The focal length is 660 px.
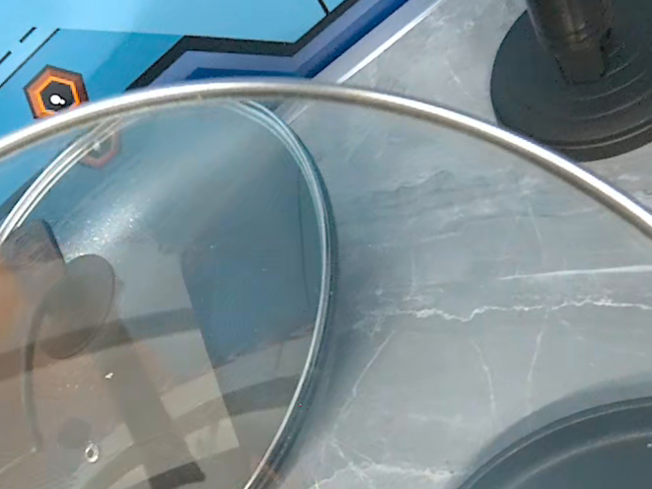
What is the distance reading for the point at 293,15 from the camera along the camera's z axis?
0.522 metres

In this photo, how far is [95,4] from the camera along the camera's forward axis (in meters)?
0.457

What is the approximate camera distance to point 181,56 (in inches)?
19.91

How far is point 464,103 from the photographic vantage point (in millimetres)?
453

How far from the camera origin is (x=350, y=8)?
1.750 ft

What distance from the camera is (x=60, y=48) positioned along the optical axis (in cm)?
46.4
